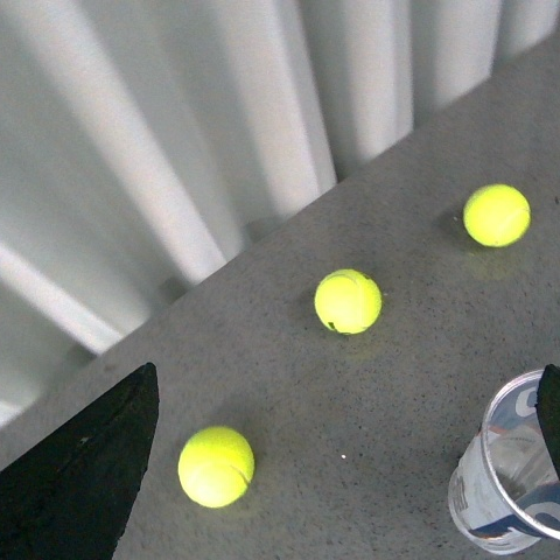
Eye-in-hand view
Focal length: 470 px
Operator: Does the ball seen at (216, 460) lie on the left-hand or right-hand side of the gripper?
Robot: Left.
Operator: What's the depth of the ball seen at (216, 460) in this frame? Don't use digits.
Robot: Sixteen inches.
